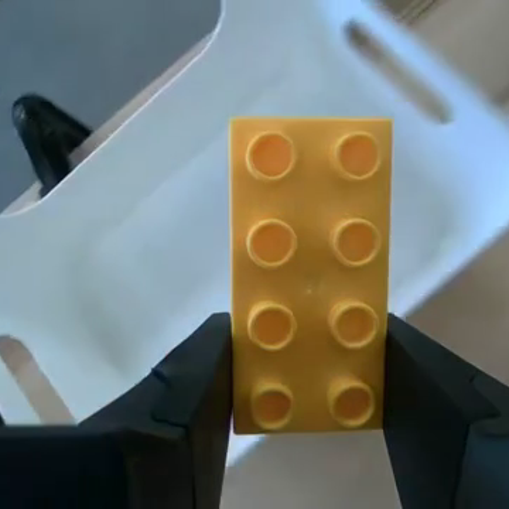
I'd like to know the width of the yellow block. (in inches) ~1.2 inches
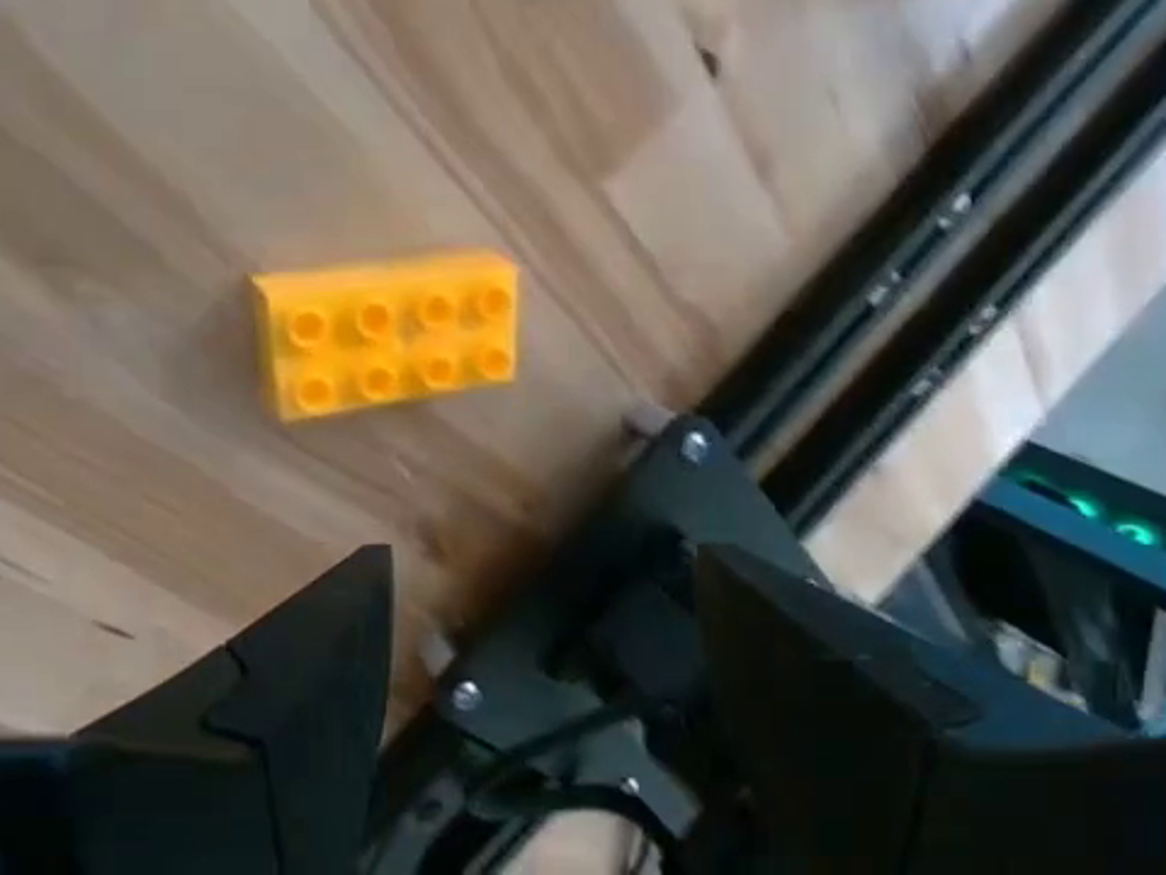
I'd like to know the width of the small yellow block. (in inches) ~1.3 inches
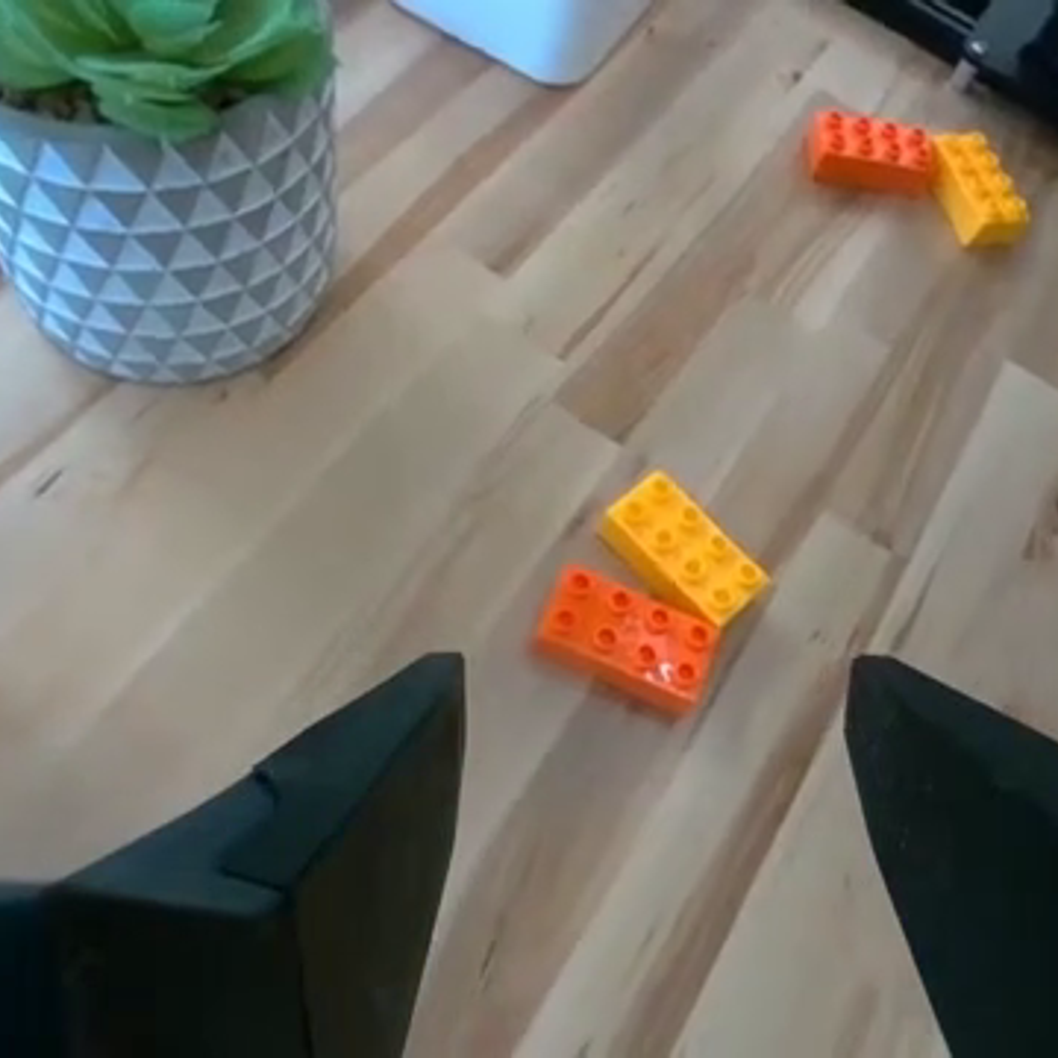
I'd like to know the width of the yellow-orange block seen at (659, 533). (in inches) ~1.4 inches
